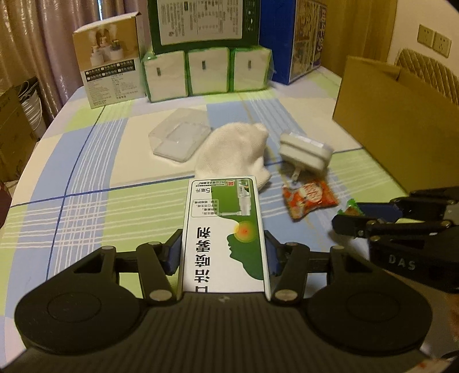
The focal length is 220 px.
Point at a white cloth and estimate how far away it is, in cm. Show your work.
Location: (233, 150)
Edges: (202, 146), (263, 157)
Apparent size = √((263 - 202)² + (157 - 146)²) = 62 px
True size ≈ 7.0 cm
Distance = focal length · true size / apparent size = 220 · 7.0 / 62 = 24.8 cm
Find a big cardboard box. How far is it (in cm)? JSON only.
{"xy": [402, 126], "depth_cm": 21.2}
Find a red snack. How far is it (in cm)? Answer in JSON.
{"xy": [314, 194], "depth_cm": 21.7}
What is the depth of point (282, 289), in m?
0.064
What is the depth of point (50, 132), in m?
0.339
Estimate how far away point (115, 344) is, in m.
0.037
